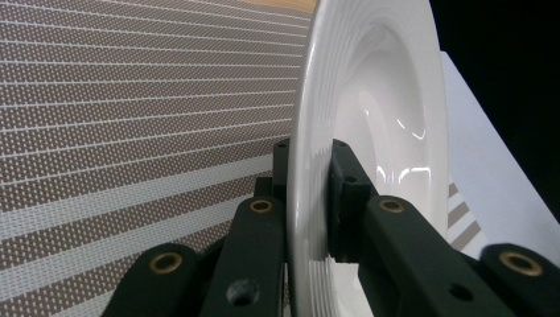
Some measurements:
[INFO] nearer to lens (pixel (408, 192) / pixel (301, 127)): pixel (301, 127)
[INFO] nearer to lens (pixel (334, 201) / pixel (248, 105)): pixel (334, 201)
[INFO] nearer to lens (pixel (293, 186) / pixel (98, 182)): pixel (293, 186)
